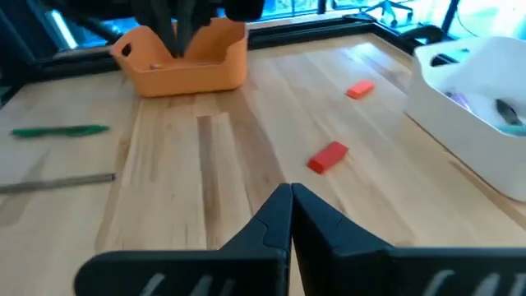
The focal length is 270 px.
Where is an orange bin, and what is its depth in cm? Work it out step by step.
Position in the image: (210, 69)
Edge pixels: (119, 64), (245, 51)
Size in pixels = √((245 - 119)² + (64 - 51)²) = 127 px
True size ≈ 18.4 cm
Distance = focal length · true size / size in pixels = 270 · 18.4 / 127 = 39.1 cm
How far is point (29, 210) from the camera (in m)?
0.272
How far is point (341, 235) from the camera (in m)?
0.064
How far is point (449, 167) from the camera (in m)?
0.286
